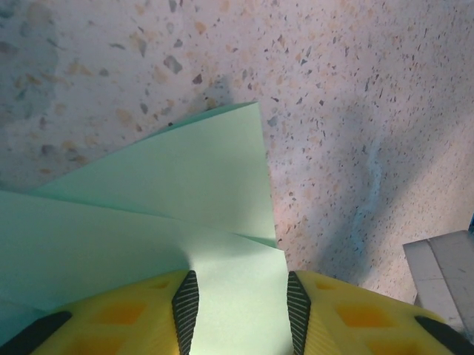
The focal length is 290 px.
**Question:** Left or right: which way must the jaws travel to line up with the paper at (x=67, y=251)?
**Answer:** left

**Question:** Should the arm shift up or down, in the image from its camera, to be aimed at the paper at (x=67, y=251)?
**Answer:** up

